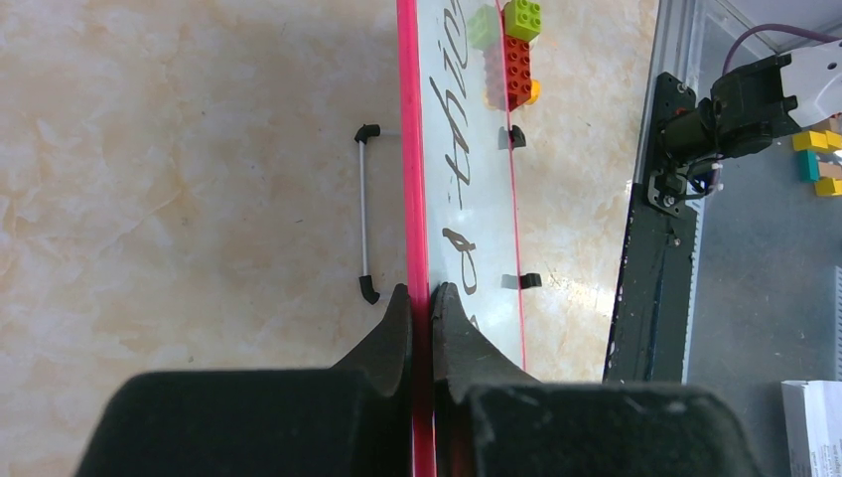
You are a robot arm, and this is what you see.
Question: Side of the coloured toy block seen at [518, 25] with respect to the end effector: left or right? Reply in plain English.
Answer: With respect to the fingers, the coloured toy block seen at [518, 25] is located on the right.

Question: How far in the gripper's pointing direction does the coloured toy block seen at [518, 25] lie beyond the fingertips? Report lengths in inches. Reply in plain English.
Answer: Depth-wise, along the approach, the coloured toy block seen at [518, 25] lies in front of the fingers by 14.1 in.

